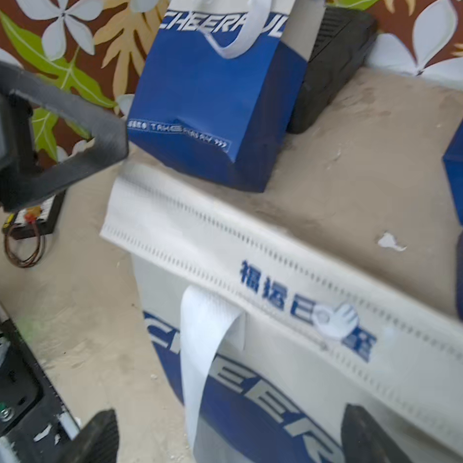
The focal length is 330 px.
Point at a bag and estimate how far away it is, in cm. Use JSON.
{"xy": [231, 49], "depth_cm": 40.1}
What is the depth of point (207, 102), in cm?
41.6
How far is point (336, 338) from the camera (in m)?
0.112
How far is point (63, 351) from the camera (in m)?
0.407
